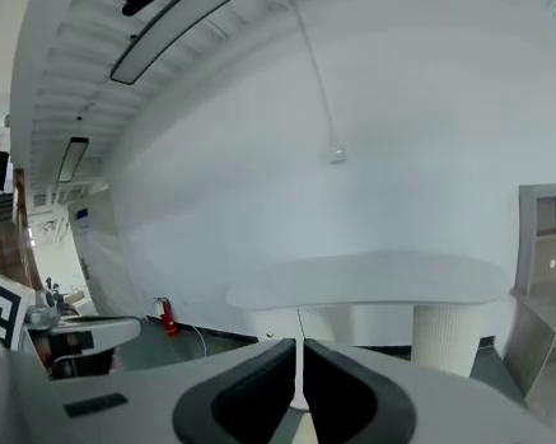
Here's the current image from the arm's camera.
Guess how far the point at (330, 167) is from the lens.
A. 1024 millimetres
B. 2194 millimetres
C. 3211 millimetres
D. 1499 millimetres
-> A. 1024 millimetres
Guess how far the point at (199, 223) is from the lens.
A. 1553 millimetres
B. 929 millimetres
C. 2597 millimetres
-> A. 1553 millimetres
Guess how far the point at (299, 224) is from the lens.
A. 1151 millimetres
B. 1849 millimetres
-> A. 1151 millimetres
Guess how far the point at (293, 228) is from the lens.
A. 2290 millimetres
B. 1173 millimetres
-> B. 1173 millimetres
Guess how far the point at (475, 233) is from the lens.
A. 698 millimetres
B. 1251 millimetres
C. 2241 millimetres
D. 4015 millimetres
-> A. 698 millimetres
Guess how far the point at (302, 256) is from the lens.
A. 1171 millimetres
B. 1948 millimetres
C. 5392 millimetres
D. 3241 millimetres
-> A. 1171 millimetres
